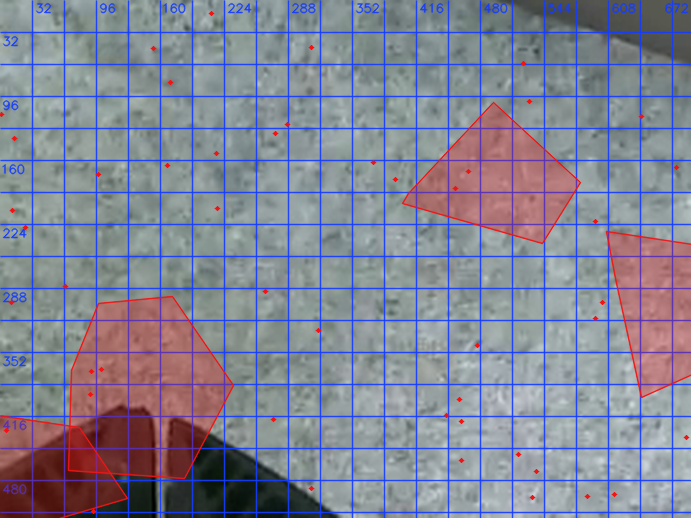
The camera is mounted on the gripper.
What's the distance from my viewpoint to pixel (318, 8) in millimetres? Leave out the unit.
201

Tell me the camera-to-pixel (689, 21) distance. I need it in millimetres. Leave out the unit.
169

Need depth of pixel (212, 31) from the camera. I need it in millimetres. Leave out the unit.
199

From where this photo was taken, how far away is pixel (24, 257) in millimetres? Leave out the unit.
209

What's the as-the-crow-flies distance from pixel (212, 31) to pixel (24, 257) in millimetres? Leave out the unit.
55

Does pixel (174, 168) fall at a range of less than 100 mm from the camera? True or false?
False

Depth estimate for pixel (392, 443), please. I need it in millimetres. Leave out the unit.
234

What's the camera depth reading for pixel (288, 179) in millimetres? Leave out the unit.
211

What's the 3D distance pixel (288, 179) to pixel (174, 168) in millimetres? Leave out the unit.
21

